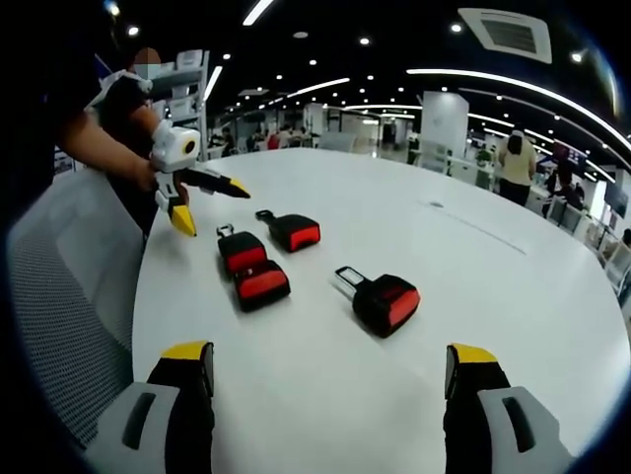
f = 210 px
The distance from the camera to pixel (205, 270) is 238 mm.
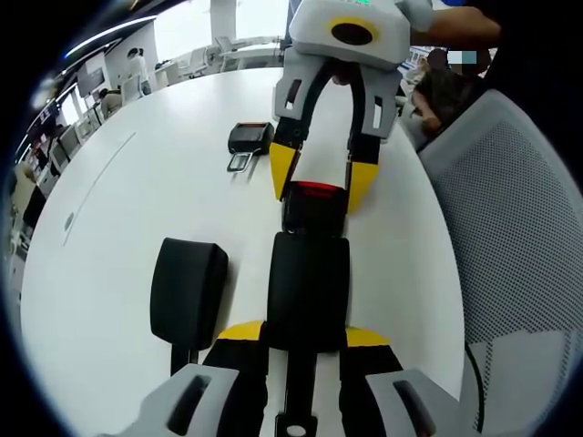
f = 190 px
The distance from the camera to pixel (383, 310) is 134 mm.
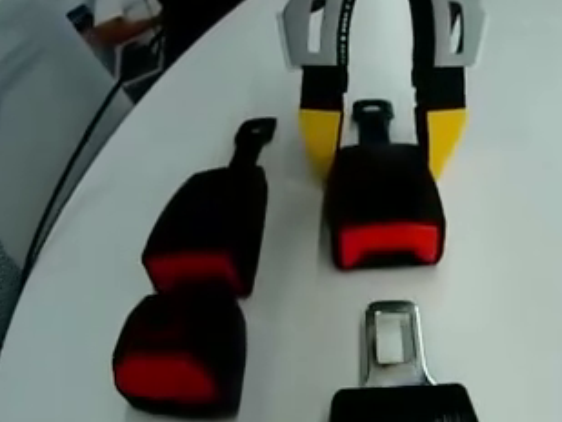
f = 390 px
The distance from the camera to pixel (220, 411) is 132 mm.
